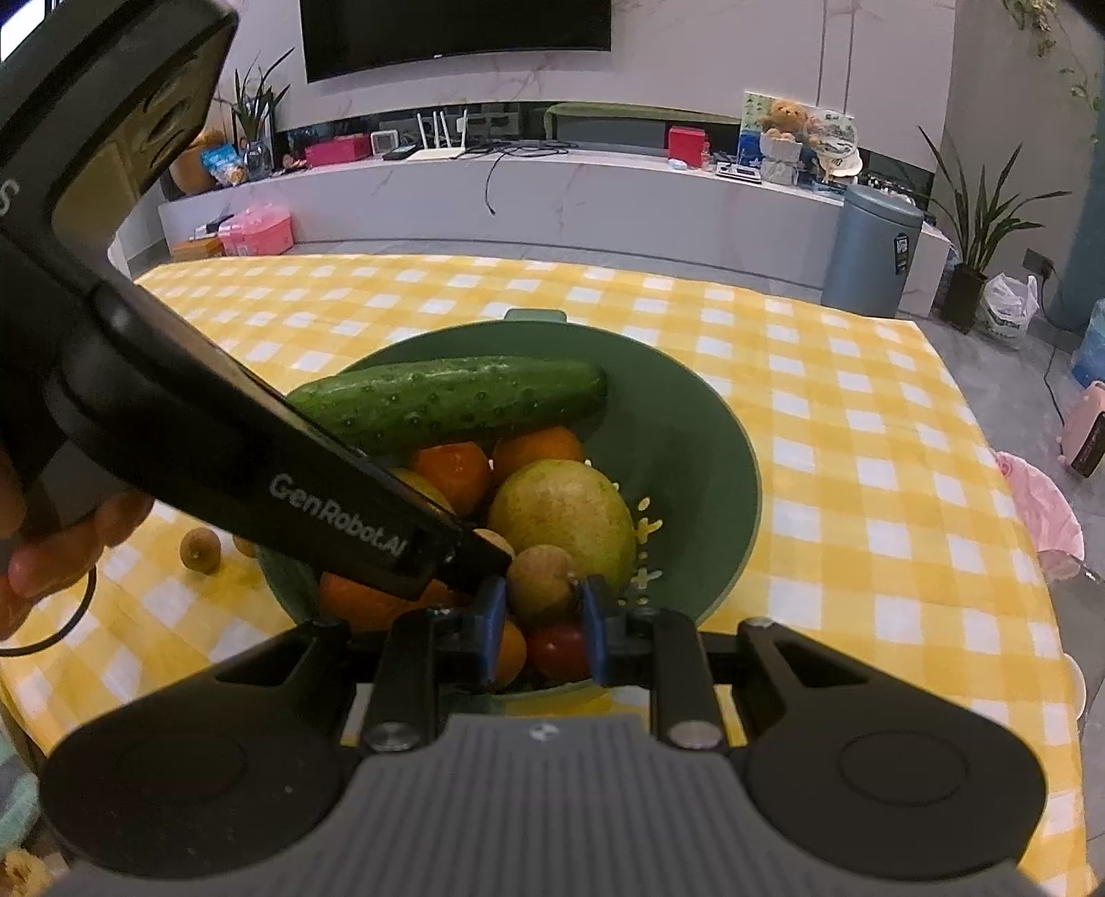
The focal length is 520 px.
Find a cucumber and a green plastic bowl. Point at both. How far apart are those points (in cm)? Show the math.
Cucumber: pixel (408, 406), depth ≈ 20.5 cm
Green plastic bowl: pixel (673, 446), depth ≈ 23.8 cm
Gap across the image ≈ 11.7 cm
Depth gap = 23.8 − 20.5 = 3.3 cm
Straight-line distance = √(gap across the image² + depth gap²) = √(11.7² + 3.3²) = 12.2 cm
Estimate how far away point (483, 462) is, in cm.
25.7
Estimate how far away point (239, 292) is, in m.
0.52
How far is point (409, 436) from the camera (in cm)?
21.0
